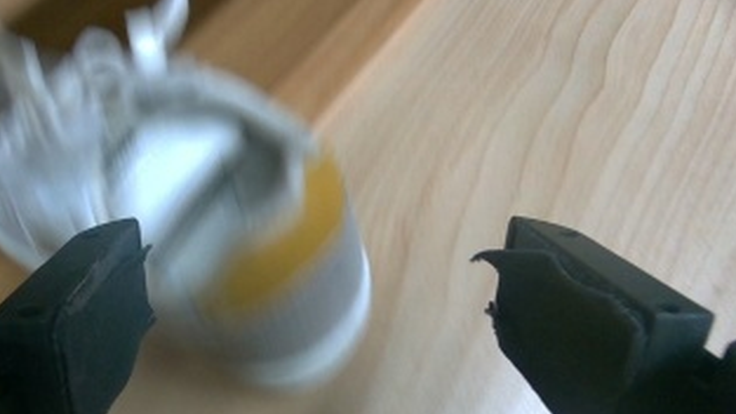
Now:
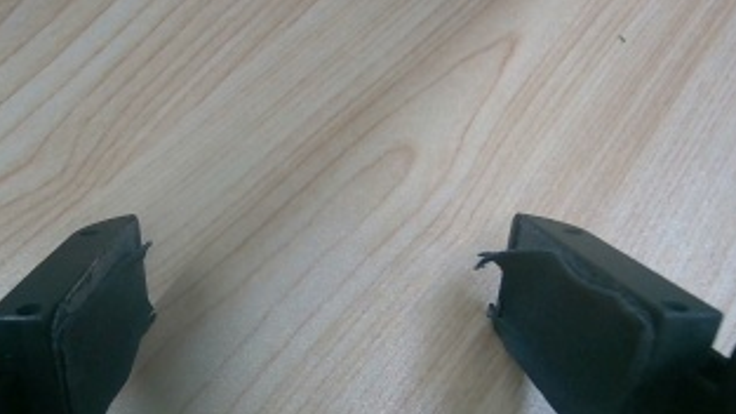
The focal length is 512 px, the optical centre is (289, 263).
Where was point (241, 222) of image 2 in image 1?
out of view
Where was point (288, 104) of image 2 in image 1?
out of view
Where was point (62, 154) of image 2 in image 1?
out of view
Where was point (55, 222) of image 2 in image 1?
out of view
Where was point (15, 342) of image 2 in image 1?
on the gripper
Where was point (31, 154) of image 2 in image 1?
out of view
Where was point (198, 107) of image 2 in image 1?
out of view
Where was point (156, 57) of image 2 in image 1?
out of view
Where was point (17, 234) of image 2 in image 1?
out of view
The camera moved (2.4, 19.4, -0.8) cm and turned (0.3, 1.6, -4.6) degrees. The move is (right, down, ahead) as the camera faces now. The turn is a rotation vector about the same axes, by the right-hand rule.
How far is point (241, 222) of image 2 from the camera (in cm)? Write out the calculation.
Same point in image 1: out of view, so can't triangulate
Depth by eye ≈ 11.5 cm
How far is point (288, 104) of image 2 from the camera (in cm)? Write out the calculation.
Same point in image 1: out of view, so can't triangulate
Depth by eye ≈ 12.9 cm
